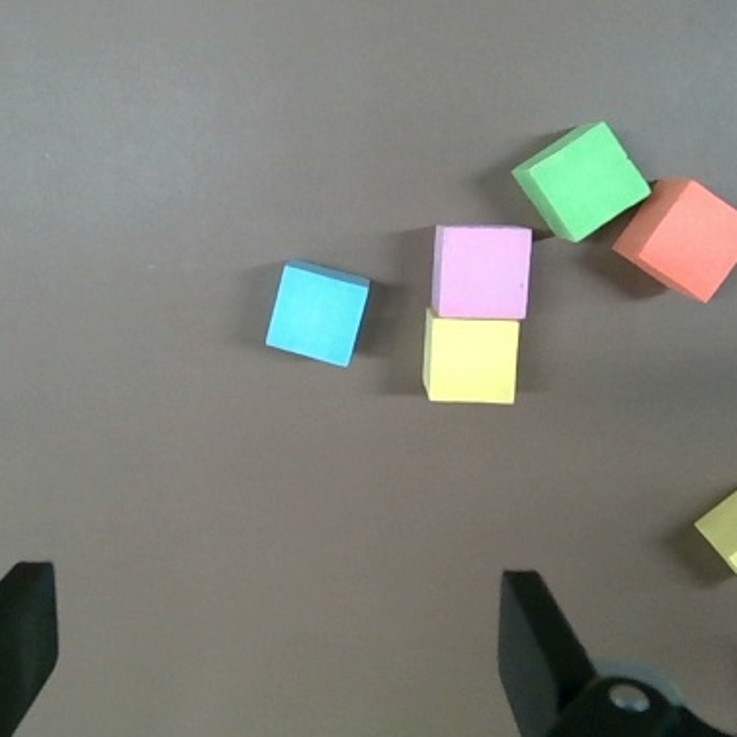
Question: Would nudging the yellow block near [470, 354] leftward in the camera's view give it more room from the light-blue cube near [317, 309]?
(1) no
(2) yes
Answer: 1

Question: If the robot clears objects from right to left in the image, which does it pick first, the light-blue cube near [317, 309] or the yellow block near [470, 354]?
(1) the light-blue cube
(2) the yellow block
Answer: 2

